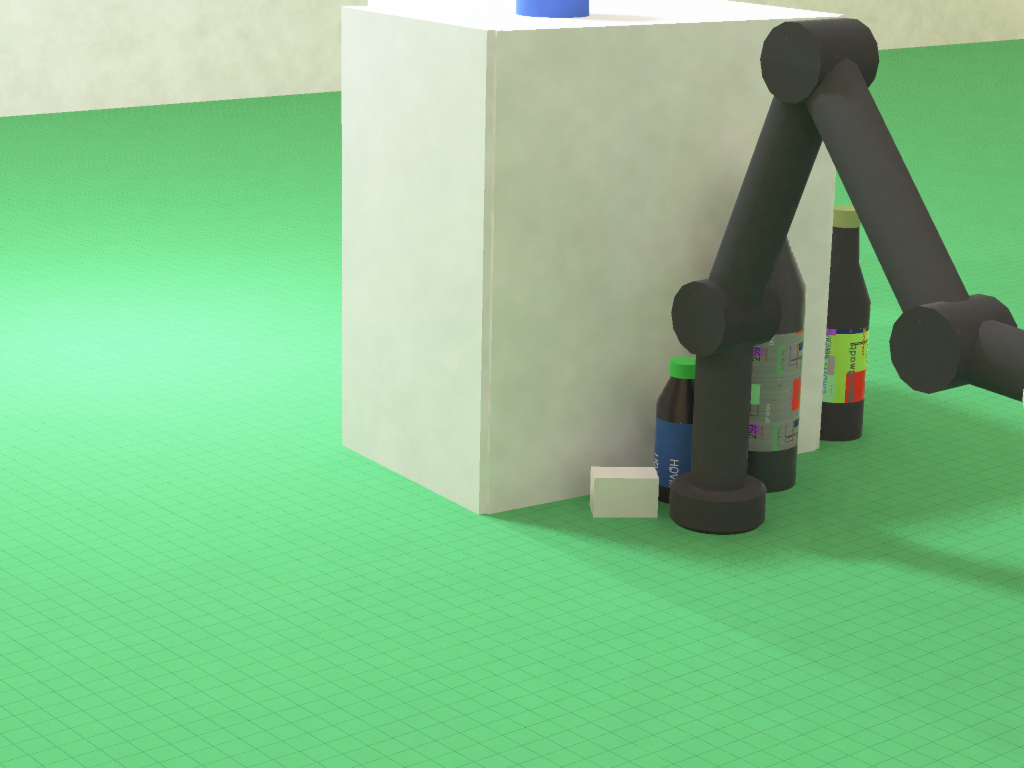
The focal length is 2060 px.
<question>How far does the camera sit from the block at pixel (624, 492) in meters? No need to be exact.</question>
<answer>1.8 metres.</answer>
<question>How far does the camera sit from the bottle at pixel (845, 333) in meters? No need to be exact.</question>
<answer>2.0 metres.</answer>
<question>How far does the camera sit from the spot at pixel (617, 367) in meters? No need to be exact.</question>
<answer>1.9 metres.</answer>
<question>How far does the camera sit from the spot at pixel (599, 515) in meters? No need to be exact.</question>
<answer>1.8 metres.</answer>
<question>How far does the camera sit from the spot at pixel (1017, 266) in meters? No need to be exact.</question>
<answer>2.9 metres.</answer>
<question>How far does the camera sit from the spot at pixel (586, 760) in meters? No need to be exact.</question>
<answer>1.3 metres.</answer>
